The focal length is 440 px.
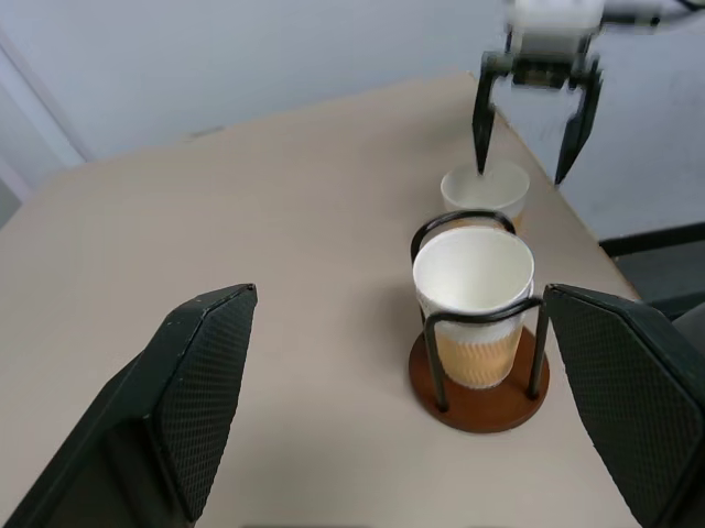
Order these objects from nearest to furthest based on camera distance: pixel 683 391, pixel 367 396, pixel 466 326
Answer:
pixel 683 391 < pixel 466 326 < pixel 367 396

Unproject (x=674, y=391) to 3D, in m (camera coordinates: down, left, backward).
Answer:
(0.018, -0.046, -0.061)

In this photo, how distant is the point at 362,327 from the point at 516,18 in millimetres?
258

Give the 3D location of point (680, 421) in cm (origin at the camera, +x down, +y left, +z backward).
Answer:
(2.2, -4.6, -6.1)

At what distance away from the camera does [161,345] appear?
69mm

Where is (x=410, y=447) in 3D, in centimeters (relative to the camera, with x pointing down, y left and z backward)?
(12.6, -4.0, -30.0)

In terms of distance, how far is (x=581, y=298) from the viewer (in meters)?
0.089

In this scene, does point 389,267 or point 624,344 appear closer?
point 624,344

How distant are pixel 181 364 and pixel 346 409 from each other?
28.0 cm

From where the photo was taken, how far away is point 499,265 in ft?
0.898

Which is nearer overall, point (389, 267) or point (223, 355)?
point (223, 355)

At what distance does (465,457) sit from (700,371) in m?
0.253

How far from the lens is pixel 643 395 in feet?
0.222

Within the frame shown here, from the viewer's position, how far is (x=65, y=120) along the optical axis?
0.863 m

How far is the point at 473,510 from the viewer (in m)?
0.265

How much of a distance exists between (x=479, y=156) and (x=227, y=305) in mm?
344

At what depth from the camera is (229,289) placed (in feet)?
0.316

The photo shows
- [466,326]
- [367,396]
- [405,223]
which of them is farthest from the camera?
[405,223]

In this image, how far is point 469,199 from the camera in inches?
15.72

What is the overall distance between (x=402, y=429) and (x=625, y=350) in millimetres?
258

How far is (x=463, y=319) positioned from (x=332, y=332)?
0.160 meters

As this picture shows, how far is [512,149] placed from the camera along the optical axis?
512mm

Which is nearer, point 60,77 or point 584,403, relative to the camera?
point 584,403
